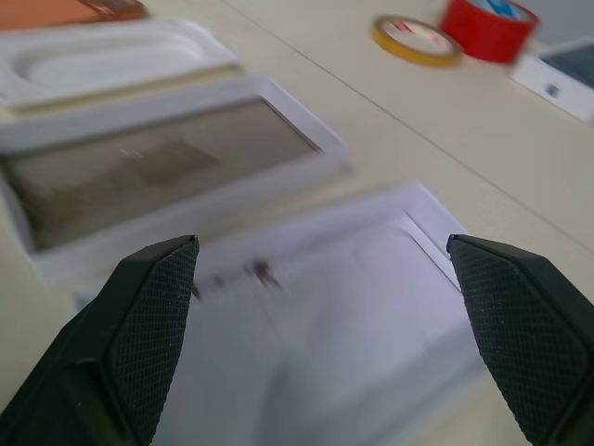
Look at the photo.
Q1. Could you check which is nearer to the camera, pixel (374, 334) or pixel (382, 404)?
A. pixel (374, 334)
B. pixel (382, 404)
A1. B. pixel (382, 404)

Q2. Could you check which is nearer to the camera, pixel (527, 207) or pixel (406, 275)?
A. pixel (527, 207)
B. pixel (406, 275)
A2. B. pixel (406, 275)

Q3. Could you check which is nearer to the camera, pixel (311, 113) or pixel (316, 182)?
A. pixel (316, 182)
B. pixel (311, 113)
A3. A. pixel (316, 182)

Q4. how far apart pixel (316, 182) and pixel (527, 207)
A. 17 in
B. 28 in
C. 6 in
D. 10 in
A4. C. 6 in

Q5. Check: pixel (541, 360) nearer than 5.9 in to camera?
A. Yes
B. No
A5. A. Yes

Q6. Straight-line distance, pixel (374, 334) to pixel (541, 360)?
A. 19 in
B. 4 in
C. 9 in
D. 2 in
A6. B. 4 in

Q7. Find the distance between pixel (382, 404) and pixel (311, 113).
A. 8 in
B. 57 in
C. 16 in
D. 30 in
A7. A. 8 in

